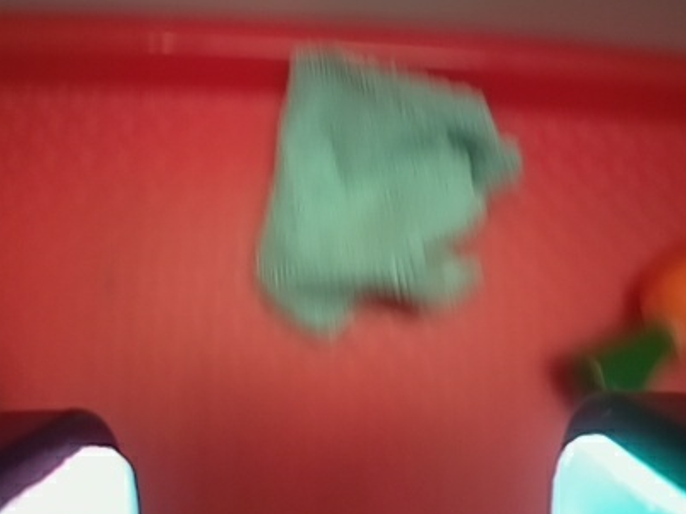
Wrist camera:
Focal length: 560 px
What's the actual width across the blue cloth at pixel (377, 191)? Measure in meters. 0.057 meters
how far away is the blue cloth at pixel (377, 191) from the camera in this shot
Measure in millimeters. 153 millimeters
